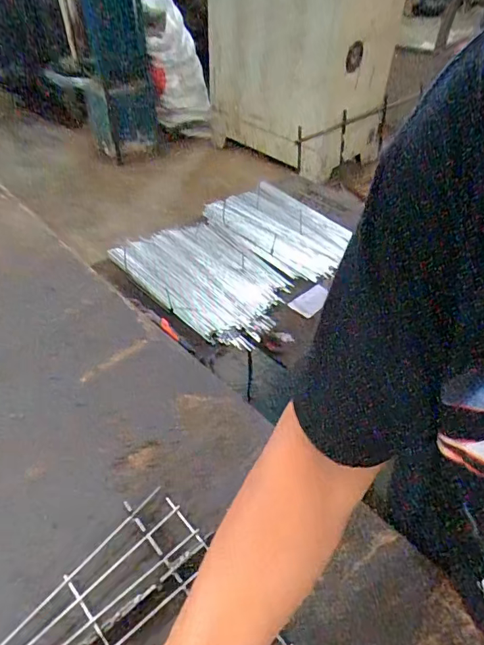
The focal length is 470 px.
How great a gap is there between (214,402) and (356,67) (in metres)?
1.966

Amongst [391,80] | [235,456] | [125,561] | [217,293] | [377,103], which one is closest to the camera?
[125,561]

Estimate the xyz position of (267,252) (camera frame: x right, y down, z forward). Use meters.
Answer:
(0.059, -0.160, 1.069)

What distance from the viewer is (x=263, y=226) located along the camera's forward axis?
1.118m

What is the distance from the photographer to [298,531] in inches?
12.95

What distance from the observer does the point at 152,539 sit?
1.550 feet

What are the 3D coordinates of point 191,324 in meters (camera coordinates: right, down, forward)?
(-0.097, 0.003, 0.891)

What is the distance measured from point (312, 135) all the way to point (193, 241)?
1434 mm

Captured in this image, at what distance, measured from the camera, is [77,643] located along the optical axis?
407mm

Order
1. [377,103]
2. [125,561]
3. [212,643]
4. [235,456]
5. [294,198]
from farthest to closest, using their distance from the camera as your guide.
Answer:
1. [377,103]
2. [294,198]
3. [235,456]
4. [125,561]
5. [212,643]

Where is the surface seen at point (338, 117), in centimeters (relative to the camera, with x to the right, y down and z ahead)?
(47.9, -101.8, 232.5)

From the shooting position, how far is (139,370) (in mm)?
642

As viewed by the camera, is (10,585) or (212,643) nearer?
(212,643)

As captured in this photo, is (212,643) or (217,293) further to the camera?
(217,293)

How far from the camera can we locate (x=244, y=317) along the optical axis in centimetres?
90.8

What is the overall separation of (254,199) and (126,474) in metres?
0.840

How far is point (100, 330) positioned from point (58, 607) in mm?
352

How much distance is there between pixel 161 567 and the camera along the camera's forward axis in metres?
0.450

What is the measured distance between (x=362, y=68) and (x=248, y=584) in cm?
226.2

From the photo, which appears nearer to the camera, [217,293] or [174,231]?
[217,293]

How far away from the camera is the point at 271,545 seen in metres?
0.321

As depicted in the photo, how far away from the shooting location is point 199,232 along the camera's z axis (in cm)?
111.9

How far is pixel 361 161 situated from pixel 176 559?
254.0 cm
